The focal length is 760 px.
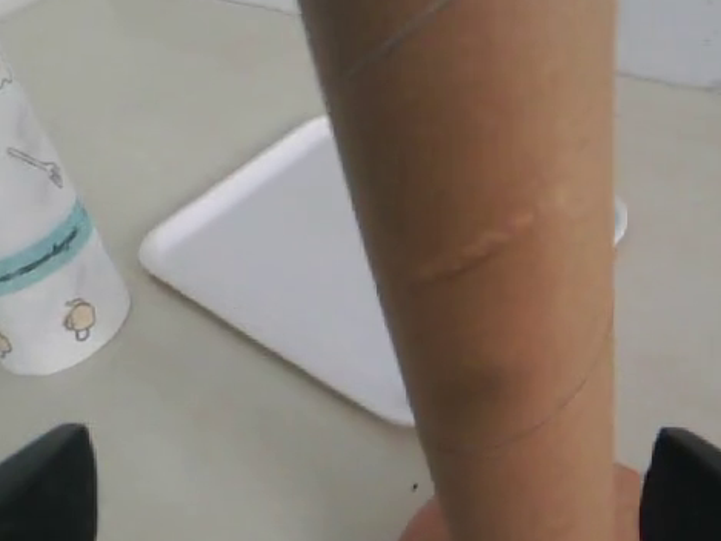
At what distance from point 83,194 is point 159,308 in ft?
0.585

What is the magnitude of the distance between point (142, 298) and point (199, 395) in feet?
0.336

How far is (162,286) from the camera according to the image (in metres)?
0.484

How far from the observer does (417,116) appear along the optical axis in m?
0.117

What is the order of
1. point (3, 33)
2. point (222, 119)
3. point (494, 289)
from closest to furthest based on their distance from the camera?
point (494, 289)
point (222, 119)
point (3, 33)

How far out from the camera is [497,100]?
4.43 inches

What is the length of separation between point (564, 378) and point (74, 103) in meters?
0.680

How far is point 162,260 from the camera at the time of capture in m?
0.500

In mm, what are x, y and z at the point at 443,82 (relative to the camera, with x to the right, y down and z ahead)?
(12, -28, 111)

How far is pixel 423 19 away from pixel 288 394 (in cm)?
30.5

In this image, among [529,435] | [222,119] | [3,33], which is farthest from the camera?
[3,33]

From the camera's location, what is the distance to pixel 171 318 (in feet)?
1.500

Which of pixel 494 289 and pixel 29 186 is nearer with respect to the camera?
pixel 494 289

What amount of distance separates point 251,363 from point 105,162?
0.297m

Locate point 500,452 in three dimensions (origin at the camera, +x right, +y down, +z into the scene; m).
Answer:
(0.032, 0.041, 0.170)

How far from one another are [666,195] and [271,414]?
10.25 inches

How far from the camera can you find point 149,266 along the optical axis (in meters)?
0.490

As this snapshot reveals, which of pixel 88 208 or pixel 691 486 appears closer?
pixel 691 486

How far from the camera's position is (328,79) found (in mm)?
127

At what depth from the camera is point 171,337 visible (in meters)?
0.445

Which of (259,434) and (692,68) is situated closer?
(259,434)

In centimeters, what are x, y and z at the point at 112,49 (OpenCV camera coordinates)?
(-26.2, -23.4, 81.8)

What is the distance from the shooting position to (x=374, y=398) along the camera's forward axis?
1.207ft
